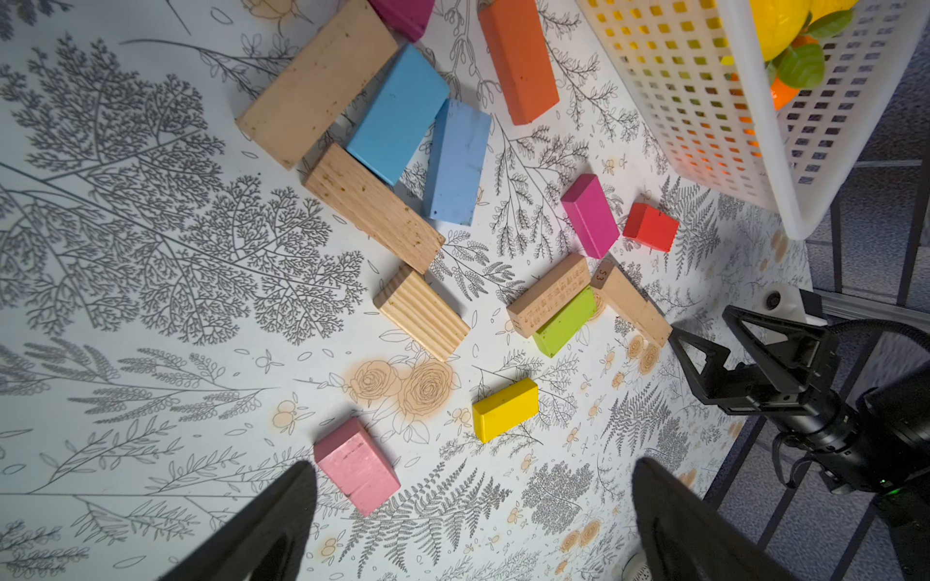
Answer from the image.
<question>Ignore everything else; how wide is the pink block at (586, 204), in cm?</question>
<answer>I'd estimate 3.3 cm.</answer>
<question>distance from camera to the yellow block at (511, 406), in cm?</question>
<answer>About 26.3 cm from the camera.</answer>
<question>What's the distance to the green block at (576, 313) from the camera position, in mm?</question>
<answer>Roughly 272 mm.</answer>
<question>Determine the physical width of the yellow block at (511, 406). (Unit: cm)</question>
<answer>3.1 cm</answer>
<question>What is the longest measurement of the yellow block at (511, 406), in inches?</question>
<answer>Approximately 2.3 in.</answer>
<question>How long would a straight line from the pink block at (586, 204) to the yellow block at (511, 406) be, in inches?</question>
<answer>Roughly 6.2 in in a straight line.</answer>
